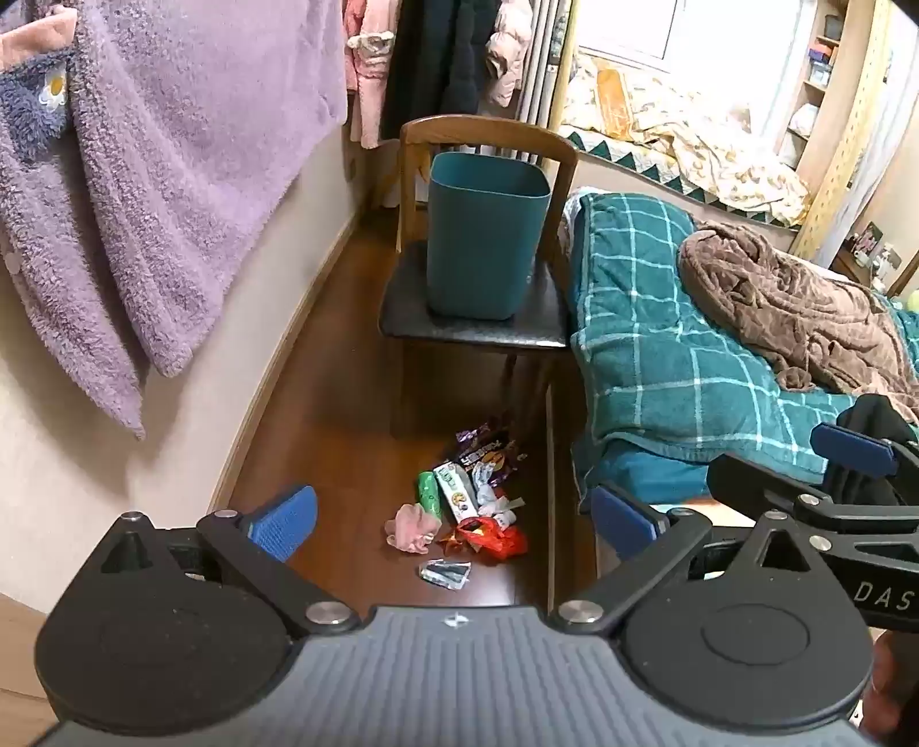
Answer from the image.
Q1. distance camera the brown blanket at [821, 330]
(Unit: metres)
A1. 0.833 metres

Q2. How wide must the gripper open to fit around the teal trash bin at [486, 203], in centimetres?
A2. 19.8 centimetres

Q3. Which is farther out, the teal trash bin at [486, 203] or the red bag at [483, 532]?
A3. the red bag

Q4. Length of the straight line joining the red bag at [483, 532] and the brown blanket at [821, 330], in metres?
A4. 1.049 metres

